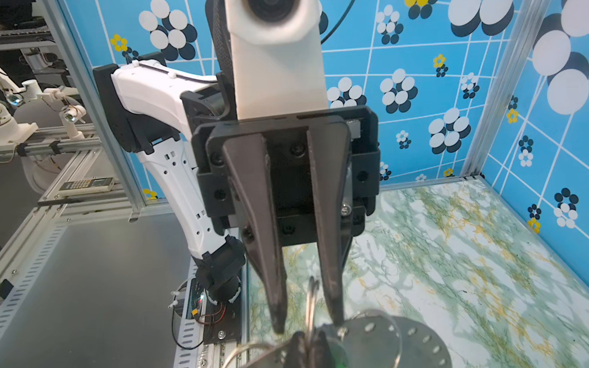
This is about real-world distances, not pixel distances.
The vector from the spot at (211, 205) to the spot at (125, 219) has a length of 74 centimeters.
Measured from the camera, the closer of the spot at (211, 205) and the spot at (101, 276) is the spot at (211, 205).
The spot at (281, 8) lies at a distance from the spot at (277, 342) of about 55 centimeters.
The distance from the camera to the spot at (125, 219) is 79 centimeters.
The spot at (277, 342) appears at a camera distance of 55 centimeters.
Taking the spot at (281, 8) as the reference, the spot at (71, 217) is farther away by 67 centimeters.
From the look of it, the spot at (417, 102) is 80 centimeters from the camera.
In the real scene, the spot at (101, 276) and the spot at (71, 217) are separated by 24 centimeters, point to point.
